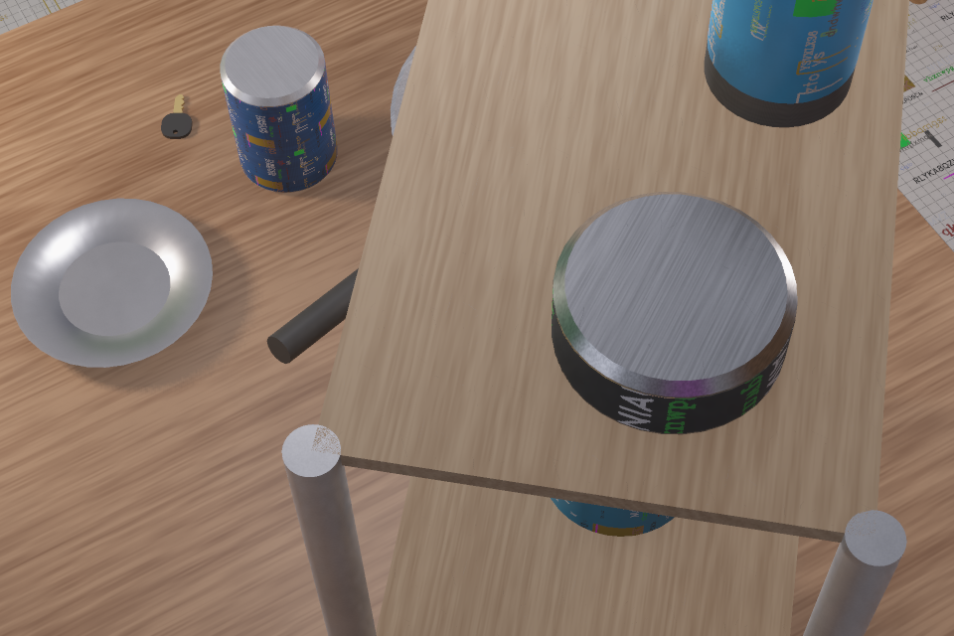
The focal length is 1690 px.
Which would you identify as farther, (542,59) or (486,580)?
(486,580)

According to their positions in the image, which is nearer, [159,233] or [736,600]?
[736,600]

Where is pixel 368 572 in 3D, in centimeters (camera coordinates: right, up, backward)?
(-7.1, -16.6, -110.3)

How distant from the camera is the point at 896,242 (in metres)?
1.231

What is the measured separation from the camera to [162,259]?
1230mm

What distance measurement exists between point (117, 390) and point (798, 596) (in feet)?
1.587

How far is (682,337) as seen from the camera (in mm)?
574

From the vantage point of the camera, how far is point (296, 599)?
1094 millimetres

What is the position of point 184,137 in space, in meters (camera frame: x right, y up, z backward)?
(-0.224, 0.138, -1.293)

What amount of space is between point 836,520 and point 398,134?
227 millimetres

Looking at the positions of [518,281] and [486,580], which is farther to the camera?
[486,580]

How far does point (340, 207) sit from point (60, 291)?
212 mm

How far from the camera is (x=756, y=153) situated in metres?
0.658

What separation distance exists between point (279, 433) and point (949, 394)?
18.16 inches

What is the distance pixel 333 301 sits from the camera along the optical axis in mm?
1134

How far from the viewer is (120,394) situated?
1.176 meters

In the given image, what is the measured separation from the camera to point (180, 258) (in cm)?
122.3

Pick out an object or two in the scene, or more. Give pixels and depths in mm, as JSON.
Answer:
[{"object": "key", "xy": [177, 121], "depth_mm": 1298}, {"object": "plate", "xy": [111, 282], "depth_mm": 1220}]
